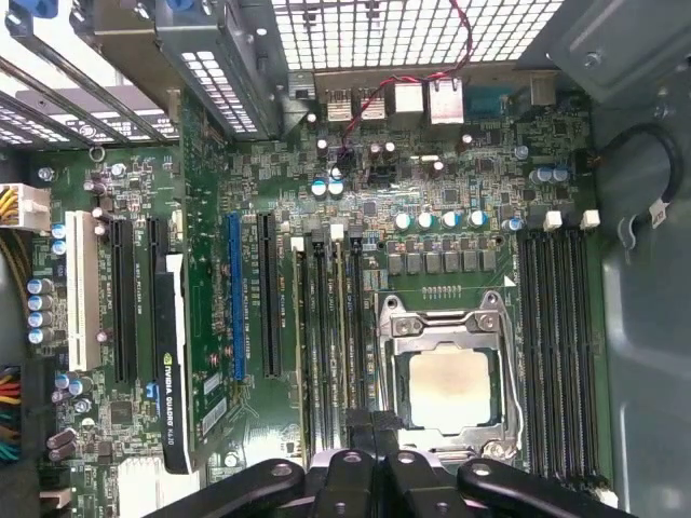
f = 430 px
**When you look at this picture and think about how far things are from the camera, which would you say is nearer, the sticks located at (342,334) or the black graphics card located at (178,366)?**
black graphics card

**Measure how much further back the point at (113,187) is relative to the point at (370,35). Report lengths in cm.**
6.5

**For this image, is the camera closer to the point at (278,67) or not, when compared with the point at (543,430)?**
Yes.

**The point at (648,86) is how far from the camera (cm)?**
17.5

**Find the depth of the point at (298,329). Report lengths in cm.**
23.7

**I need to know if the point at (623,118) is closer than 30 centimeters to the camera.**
Yes.

